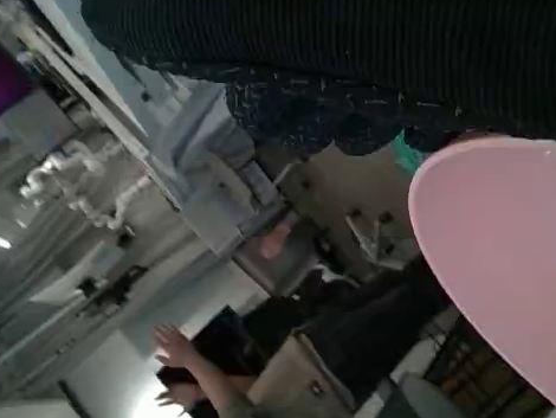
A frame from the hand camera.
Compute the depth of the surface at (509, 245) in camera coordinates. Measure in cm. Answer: The camera is 17 cm from the surface at (509, 245).
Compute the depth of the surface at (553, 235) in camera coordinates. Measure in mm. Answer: Approximately 168 mm.
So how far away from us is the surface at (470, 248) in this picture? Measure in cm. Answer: Around 17 cm.
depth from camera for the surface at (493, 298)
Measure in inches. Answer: 7 in, roughly.
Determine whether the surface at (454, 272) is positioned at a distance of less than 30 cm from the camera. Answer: yes
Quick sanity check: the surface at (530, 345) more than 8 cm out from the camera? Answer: yes
